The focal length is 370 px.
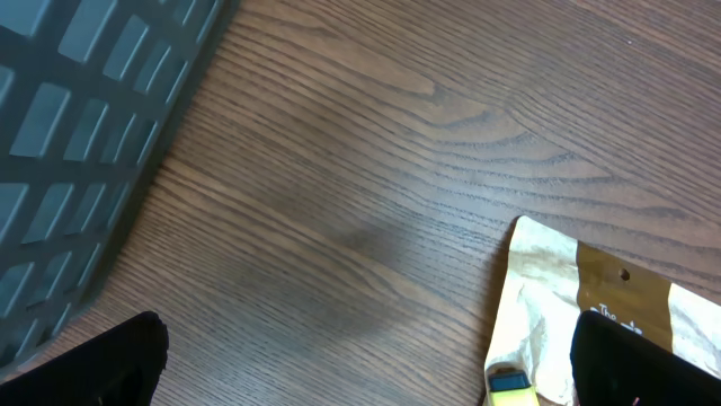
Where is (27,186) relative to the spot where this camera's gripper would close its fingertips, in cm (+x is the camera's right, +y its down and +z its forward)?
(-12.3, -4.0, 3.9)

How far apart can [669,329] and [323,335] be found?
8.59 inches

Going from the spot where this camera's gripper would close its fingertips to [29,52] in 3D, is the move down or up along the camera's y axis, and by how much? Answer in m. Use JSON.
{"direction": "up", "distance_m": 0.080}

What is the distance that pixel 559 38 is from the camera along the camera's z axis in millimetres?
241

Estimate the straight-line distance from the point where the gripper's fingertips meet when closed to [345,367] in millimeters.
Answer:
163

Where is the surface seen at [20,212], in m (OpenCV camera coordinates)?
(-0.129, 0.003, 0.136)

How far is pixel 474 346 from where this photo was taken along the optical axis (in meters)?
0.241

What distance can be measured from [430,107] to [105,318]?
256mm

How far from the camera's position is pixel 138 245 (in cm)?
23.9

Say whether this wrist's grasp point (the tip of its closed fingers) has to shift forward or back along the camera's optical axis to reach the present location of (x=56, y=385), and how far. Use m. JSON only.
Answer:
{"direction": "back", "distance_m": 0.036}

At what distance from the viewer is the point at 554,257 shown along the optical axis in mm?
231

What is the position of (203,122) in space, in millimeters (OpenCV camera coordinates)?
(-104, -53, 239)

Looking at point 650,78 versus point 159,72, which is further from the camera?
point 650,78

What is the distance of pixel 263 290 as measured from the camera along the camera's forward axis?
0.240m

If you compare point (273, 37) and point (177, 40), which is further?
point (273, 37)

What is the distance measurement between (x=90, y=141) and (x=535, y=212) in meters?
0.249

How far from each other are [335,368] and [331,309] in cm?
3.9

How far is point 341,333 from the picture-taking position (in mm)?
240

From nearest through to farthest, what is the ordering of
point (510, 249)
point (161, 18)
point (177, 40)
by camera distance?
point (161, 18)
point (177, 40)
point (510, 249)

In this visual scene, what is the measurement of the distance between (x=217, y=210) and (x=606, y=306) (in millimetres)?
253

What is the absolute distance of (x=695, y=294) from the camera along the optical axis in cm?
24.0

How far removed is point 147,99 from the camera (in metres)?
0.185

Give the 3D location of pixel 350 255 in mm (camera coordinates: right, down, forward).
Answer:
(-8, 34, 240)

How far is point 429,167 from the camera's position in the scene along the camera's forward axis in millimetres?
240

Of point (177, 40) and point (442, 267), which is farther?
point (442, 267)

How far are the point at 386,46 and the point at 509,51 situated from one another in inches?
3.20

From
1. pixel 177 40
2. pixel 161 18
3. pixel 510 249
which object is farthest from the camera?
pixel 510 249
